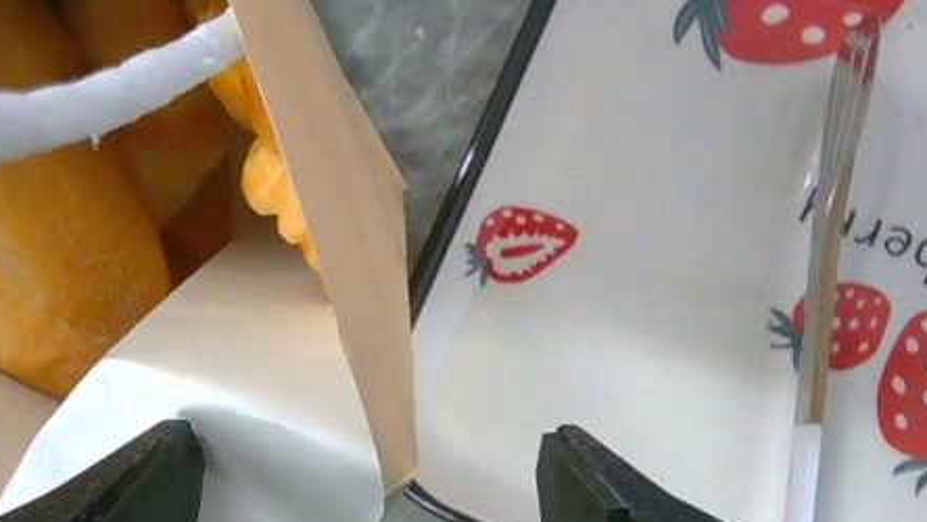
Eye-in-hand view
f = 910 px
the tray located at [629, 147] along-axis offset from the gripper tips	20.3 cm
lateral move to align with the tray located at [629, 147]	9.4 cm to the right
